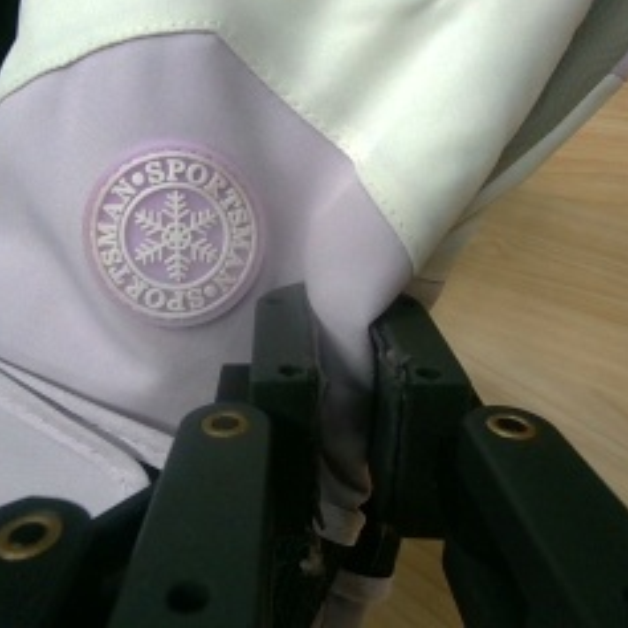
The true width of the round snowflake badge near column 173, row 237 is three centimetres.
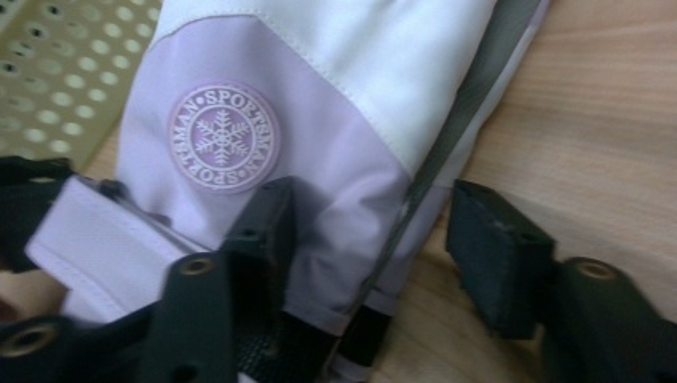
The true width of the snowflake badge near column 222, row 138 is three centimetres.
